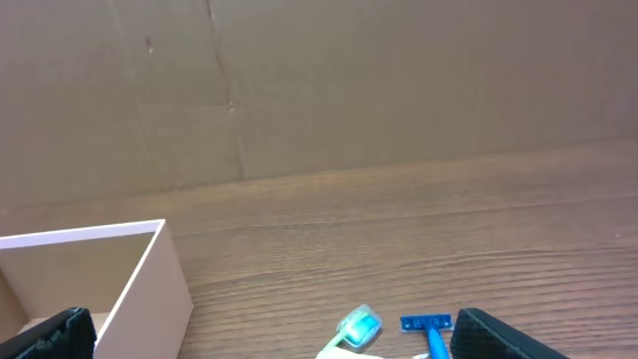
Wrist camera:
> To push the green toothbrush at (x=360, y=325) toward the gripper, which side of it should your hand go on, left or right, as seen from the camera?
Right
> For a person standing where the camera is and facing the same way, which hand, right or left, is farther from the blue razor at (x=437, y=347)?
Left
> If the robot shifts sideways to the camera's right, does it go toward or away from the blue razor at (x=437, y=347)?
Toward
